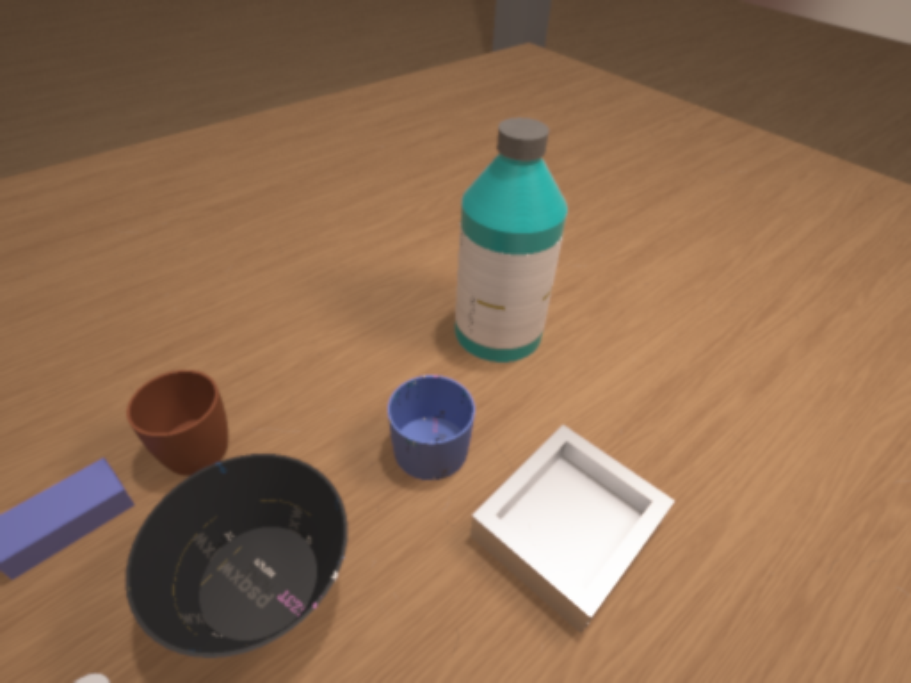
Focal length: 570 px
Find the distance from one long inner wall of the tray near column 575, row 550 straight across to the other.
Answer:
Roughly 5.9cm
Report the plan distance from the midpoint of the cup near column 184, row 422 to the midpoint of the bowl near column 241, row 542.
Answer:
Roughly 10.4cm
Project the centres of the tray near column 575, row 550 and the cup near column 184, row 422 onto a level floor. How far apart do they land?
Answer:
Roughly 23.6cm
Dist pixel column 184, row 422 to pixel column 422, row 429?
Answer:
Roughly 15.4cm
